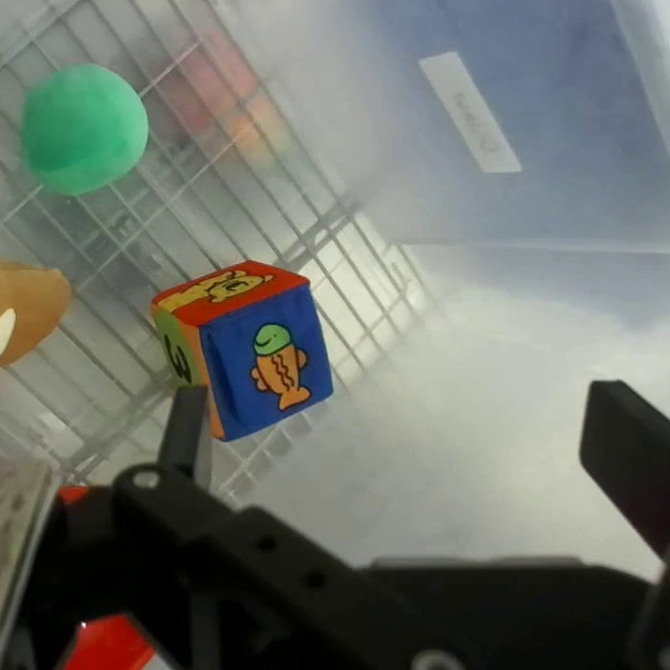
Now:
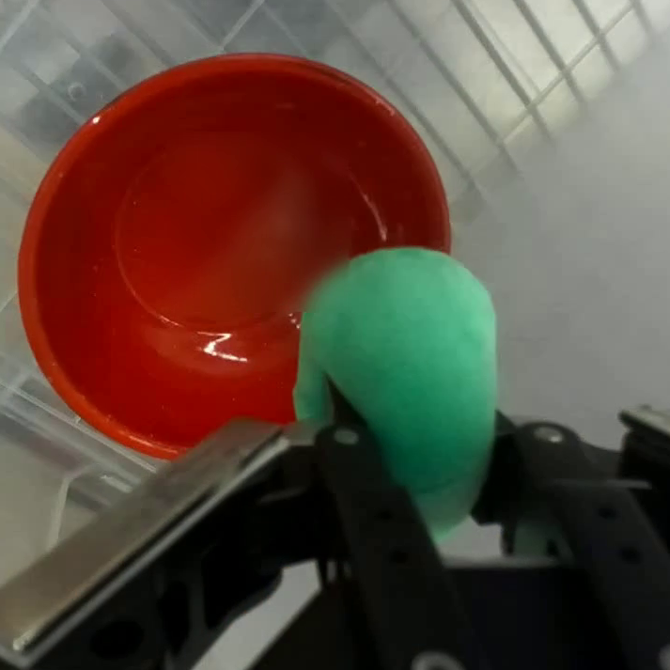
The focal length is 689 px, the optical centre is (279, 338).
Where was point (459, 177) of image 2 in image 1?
hidden
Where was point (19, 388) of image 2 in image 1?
out of view
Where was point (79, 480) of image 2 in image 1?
out of view
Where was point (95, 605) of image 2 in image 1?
on the gripper
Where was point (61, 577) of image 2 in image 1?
on the gripper
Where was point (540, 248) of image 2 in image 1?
hidden
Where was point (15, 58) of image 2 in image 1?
out of view
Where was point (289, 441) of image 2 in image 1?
on the gripper
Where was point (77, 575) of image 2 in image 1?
on the gripper
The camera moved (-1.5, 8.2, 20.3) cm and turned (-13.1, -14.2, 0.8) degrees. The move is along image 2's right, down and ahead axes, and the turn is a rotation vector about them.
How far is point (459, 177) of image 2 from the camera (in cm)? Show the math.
In image 1: hidden, so can't triangulate
Estimated depth ≈ 31.0 cm
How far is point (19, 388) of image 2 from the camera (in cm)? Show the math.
In image 1: out of view, so can't triangulate
Estimated depth ≈ 30.3 cm
